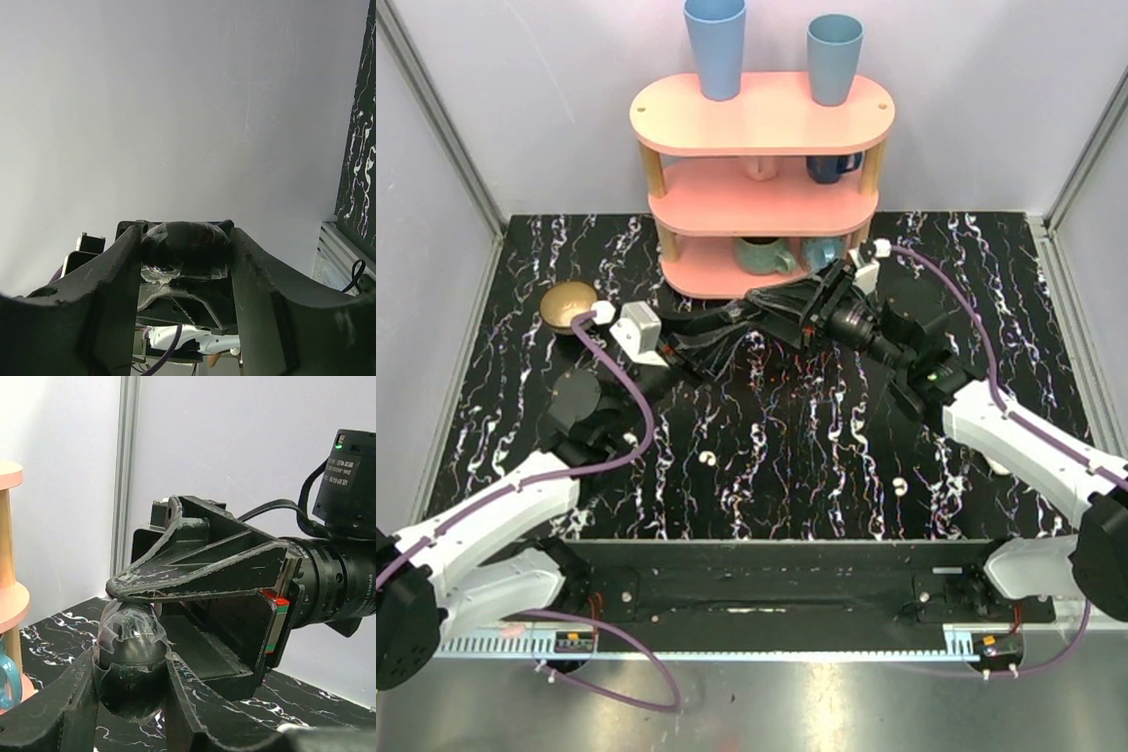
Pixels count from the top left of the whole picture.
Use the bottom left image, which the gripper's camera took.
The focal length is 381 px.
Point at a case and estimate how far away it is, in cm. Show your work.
Pixel: (132, 654)
Opposite edges: (93, 661), (165, 661)
Apparent span = 165 − 93 = 72 px
Physical span ≈ 2.4 cm
Depth = focal length × physical span ÷ apparent span = 381 × 2.4 ÷ 72 = 12.7 cm
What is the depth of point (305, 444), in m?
0.662
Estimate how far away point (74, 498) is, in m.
0.811
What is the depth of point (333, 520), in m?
0.225
